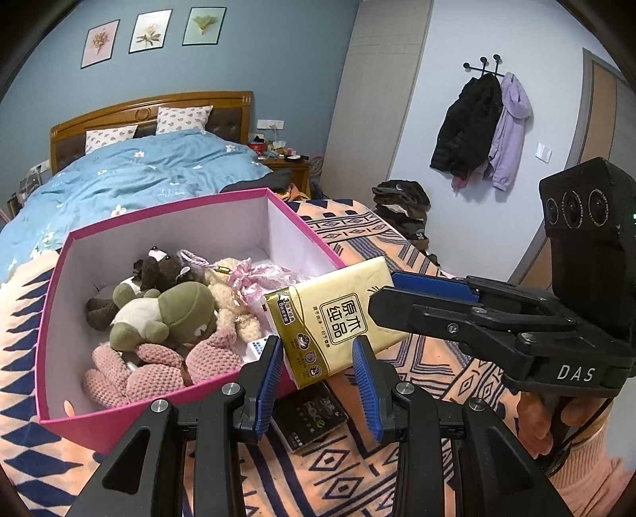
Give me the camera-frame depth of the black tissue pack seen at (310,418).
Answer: roughly 19.8 cm
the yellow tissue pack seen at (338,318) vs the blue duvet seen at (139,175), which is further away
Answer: the blue duvet
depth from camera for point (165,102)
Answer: roughly 119.1 cm
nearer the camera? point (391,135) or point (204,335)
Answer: point (204,335)
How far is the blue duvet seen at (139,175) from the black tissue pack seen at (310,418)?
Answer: roughly 106.9 cm
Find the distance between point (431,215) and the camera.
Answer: roughly 151.1 cm
